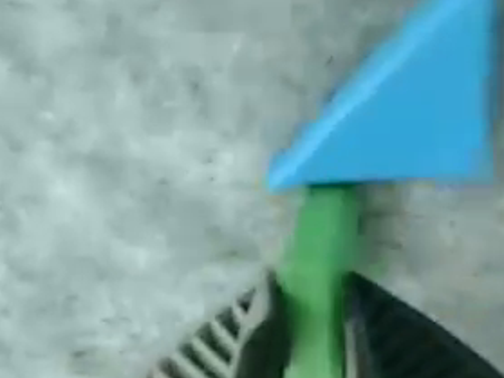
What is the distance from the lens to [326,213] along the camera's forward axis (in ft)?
0.40

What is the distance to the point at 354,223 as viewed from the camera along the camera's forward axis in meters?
0.13

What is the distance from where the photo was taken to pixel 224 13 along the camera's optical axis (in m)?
0.12

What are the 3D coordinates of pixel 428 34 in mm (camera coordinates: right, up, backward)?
(24, 21, -109)

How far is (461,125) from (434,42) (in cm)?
1.3

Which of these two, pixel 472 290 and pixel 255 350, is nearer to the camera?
pixel 255 350

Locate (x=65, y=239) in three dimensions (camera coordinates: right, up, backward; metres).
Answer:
(-0.030, -0.008, -0.138)

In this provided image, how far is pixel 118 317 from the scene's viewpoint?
0.15 m

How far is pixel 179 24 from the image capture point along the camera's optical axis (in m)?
0.12

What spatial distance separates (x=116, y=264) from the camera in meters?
0.14

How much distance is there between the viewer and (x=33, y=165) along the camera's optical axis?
13.2 centimetres

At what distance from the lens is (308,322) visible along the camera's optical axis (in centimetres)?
11.9

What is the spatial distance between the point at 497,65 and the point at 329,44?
0.96 inches

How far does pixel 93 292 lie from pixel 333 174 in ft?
0.16

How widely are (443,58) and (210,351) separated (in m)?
0.05

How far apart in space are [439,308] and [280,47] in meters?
0.05

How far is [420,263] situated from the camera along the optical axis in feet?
0.44

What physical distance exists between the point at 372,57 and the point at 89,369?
3.11 inches

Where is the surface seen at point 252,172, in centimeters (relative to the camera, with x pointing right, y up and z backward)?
(0.0, 0.3, -12.8)
